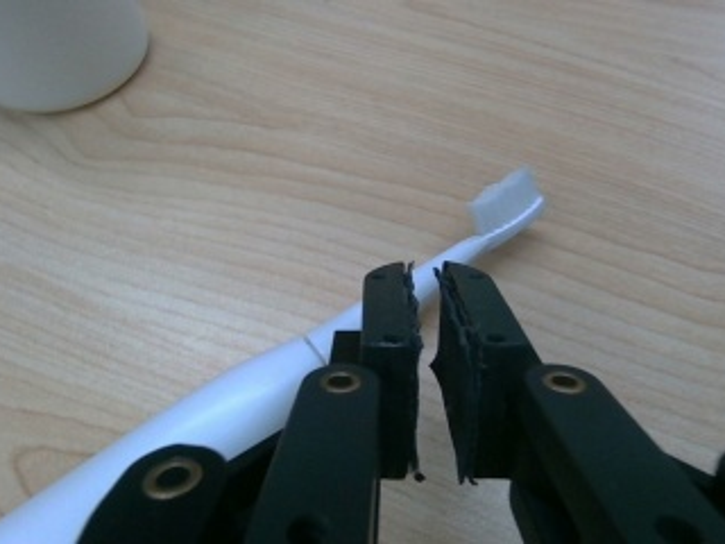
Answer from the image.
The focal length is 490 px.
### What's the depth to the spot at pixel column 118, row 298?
approximately 15.5 centimeters

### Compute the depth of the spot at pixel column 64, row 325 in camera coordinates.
approximately 15.1 centimeters

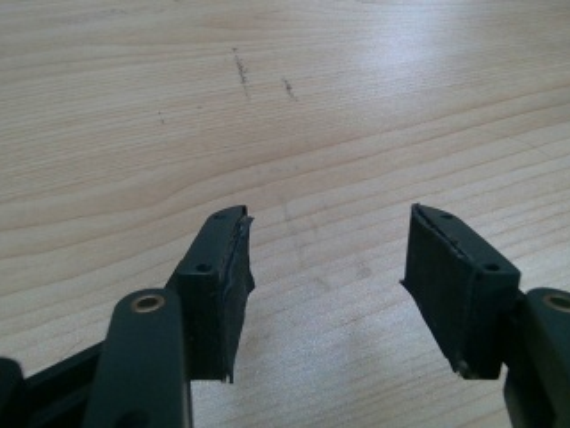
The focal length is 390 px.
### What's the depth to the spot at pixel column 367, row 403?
approximately 11.9 centimeters

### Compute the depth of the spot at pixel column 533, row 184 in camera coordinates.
approximately 16.3 centimeters

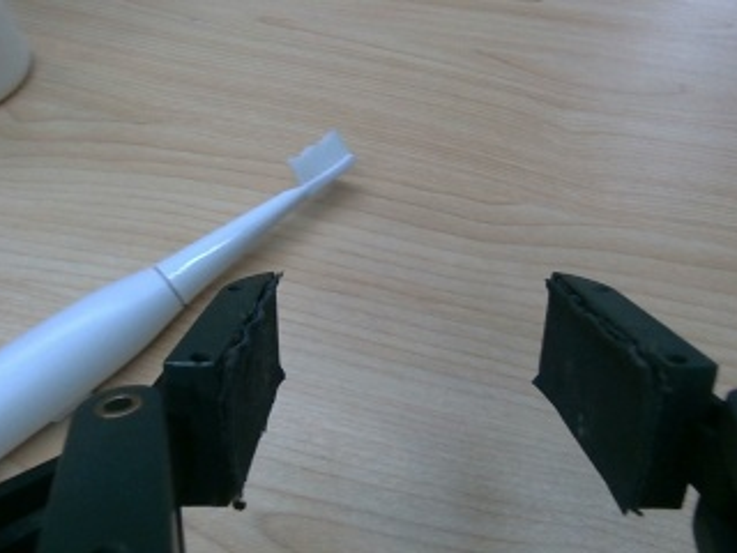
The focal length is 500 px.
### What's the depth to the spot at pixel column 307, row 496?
approximately 13.5 centimeters

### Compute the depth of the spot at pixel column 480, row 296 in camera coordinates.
approximately 16.9 centimeters

